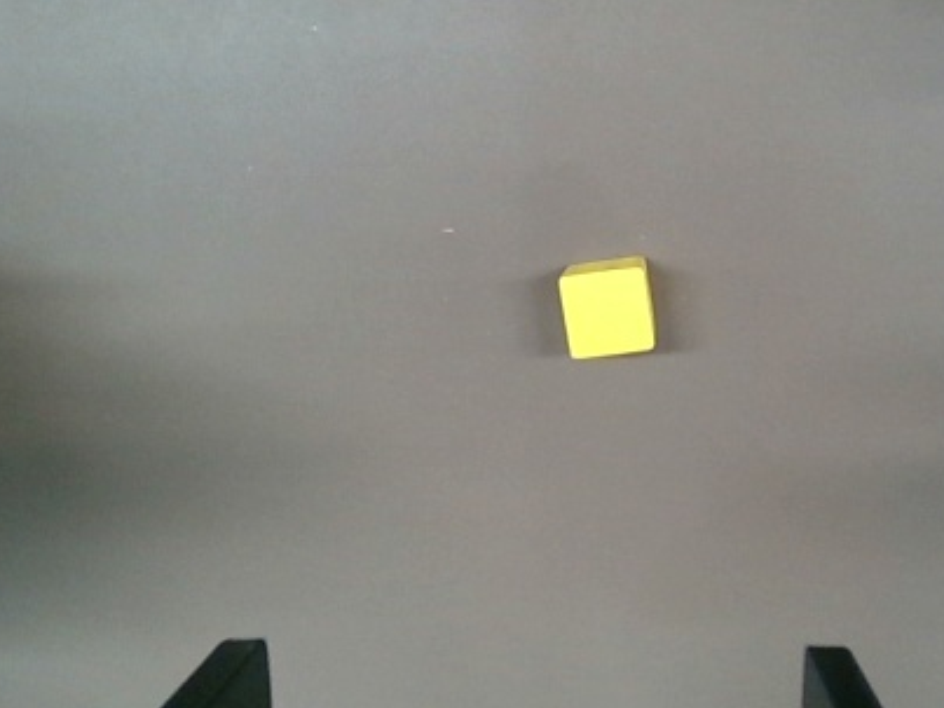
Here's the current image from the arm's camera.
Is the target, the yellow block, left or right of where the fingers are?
right

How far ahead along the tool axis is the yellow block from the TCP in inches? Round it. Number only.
15

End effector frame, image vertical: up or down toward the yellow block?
up

